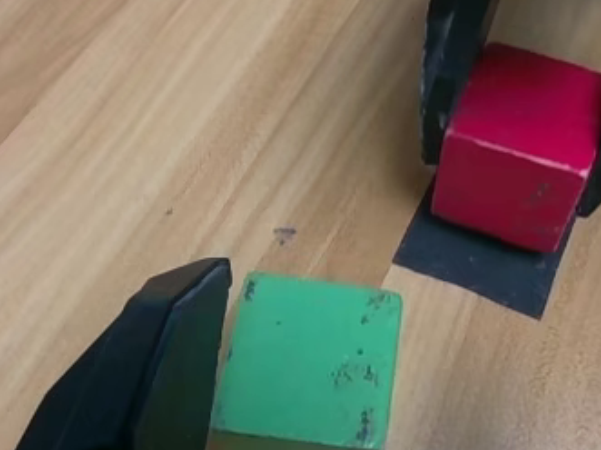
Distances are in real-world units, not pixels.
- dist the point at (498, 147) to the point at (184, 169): 0.11 m
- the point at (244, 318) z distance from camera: 0.17 m
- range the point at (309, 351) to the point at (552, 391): 0.08 m
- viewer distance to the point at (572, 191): 0.18 m
